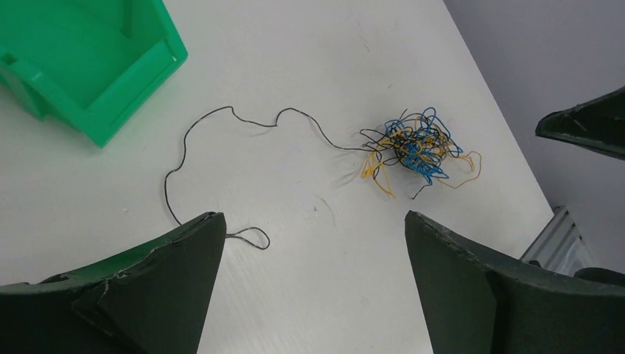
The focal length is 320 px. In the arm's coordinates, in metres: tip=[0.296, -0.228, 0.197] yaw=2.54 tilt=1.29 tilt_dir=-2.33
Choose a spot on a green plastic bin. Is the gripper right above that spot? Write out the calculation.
Green plastic bin: at (92, 51)
Going straight down, the gripper lands at: (221, 260)
Gap right in the picture ≈ -0.138 m
Gap up in the picture ≈ 0.171 m
Picture right, in the arm's axes = (cos(yaw), sin(yaw)) = (cos(2.54), sin(2.54)) = (-0.824, 0.566)
Picture up, in the arm's axes = (-sin(yaw), cos(yaw)) = (-0.566, -0.824)
Move = gap right × picture right + gap up × picture up = -0.138 × (-0.824, 0.566) + 0.171 × (-0.566, -0.824) = (0.017, -0.219) m
Target = tip + move = (0.296, -0.228) + (0.017, -0.219) = (0.313, -0.447) m
Distance to move = √(0.017² + (-0.219)²) = 0.220 m
Lined up (within 0.02 m)? 0.220 ≥ 0.02, so no
